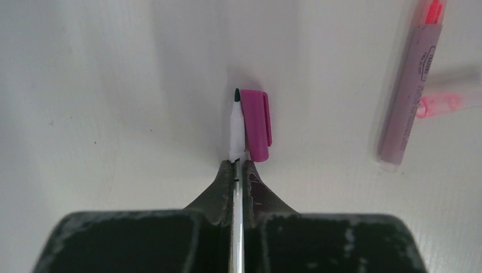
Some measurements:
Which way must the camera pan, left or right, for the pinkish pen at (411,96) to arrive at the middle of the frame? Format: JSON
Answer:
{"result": "right"}
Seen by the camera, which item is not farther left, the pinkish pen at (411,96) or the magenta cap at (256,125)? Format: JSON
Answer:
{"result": "the pinkish pen"}
